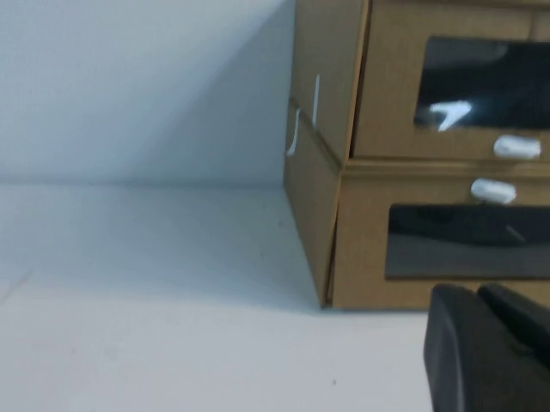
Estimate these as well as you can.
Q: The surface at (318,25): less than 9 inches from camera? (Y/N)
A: N
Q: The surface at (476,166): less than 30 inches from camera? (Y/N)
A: Y
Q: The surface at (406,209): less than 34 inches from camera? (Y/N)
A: Y
